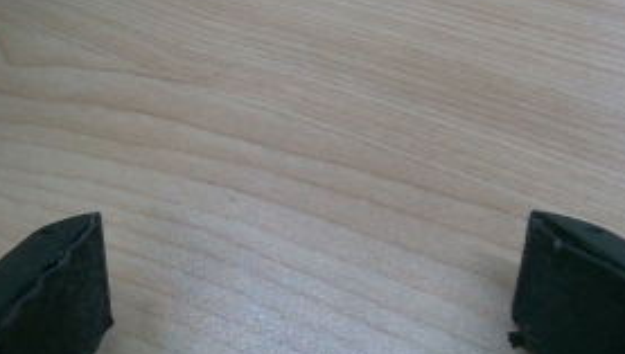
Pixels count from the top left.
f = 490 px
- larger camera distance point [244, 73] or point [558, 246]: point [244, 73]
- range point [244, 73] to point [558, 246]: 4 inches
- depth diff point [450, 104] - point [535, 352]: 2 inches
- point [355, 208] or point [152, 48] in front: point [355, 208]
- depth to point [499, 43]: 6 inches
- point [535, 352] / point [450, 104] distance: 3 inches
